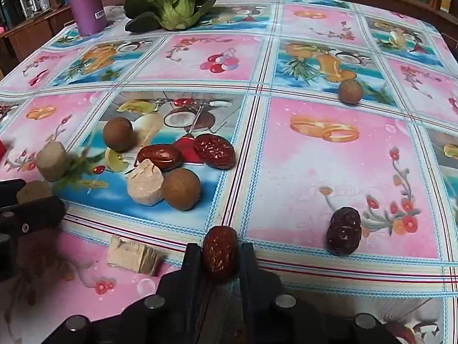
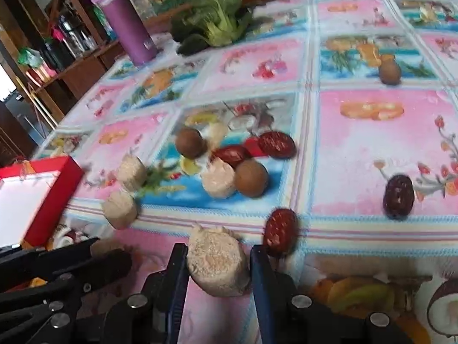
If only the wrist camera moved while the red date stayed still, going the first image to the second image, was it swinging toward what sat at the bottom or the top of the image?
The top
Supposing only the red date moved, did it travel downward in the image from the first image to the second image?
Yes
